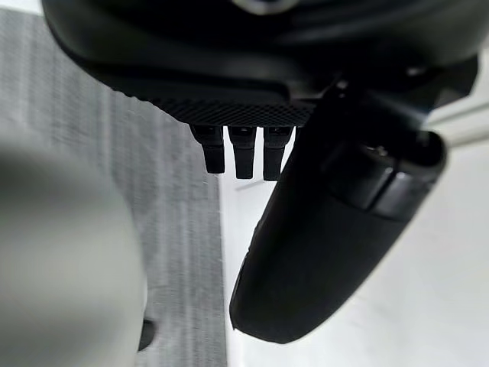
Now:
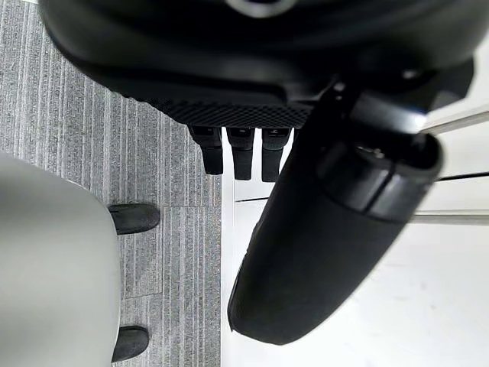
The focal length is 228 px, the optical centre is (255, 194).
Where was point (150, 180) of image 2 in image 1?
[150, 175]
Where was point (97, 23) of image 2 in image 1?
on the gripper
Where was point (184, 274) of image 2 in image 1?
[187, 266]
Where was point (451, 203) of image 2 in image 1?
hidden
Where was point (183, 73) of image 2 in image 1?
on the gripper
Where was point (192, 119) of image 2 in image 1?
on the gripper
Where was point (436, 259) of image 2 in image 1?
hidden
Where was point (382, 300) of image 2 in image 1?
hidden
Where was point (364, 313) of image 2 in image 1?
hidden
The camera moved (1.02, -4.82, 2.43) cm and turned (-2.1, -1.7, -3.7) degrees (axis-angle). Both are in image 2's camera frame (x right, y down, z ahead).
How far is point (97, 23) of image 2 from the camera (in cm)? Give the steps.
Same point in image 1: it moves with the camera, so can't triangulate
Depth ≈ 4.0 cm
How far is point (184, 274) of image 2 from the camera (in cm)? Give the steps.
Same point in image 1: (187, 266)
Lens distortion: small
Corrected for the turn = (187, 266) rotated by (2.1, 1.7, 3.7) degrees = (191, 252)
Shift in y = 252 − 274 = -22 px
Pixels from centre = 252 − 194 = 58 px
Depth = (focal length × move down − pixels from centre × move ahead) ÷ shift = (228 × (-4.82) − 58 × 2.43) ÷ (-22) = (-1098.96 − 140.94) ÷ (-22) = -1239.9 ÷ (-22) = 56.4 cm
